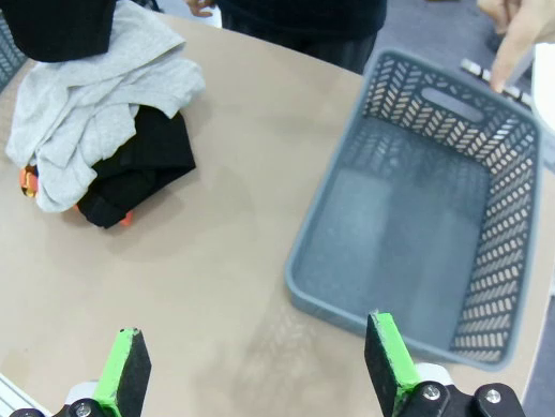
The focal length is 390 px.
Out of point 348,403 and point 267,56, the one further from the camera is point 267,56.
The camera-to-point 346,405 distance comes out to 383 mm.
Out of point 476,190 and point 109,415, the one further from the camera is point 476,190.
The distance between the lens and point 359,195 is 471 mm.
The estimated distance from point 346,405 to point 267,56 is 484 mm.
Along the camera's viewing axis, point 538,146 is 378 mm out.
